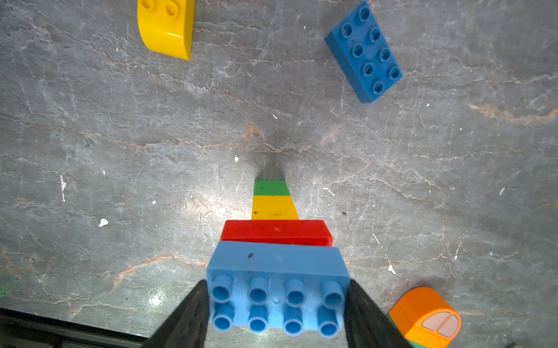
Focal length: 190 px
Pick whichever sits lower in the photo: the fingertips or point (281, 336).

point (281, 336)

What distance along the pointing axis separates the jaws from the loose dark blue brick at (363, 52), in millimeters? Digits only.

115

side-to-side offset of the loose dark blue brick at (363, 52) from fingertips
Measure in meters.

0.068 right

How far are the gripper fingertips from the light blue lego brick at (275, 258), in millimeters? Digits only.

15

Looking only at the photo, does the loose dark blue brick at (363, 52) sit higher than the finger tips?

yes

